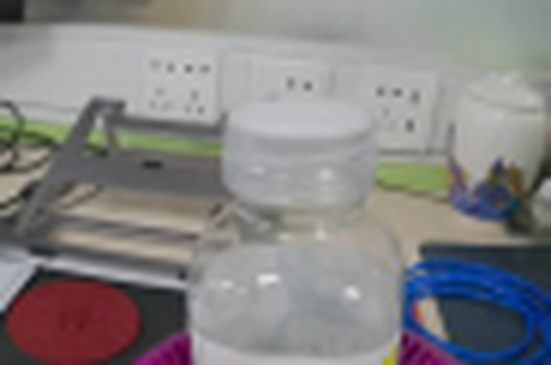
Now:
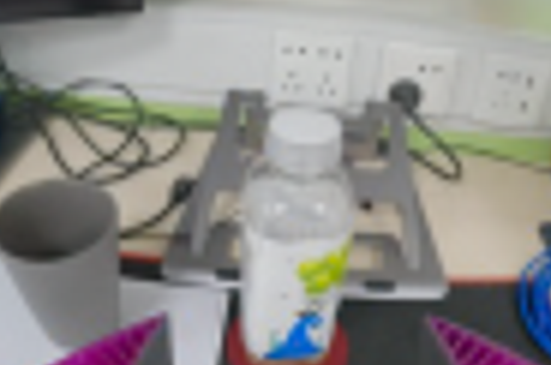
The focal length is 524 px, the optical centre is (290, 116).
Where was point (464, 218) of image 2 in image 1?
hidden
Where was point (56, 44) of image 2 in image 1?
out of view
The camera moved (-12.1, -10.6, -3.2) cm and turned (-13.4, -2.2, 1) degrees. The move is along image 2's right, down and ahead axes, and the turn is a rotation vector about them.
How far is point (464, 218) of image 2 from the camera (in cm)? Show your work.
Same point in image 1: hidden, so can't triangulate
Depth by eye ≈ 49.7 cm
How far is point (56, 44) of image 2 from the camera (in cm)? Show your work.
Same point in image 1: out of view, so can't triangulate
Depth by eye ≈ 58.2 cm
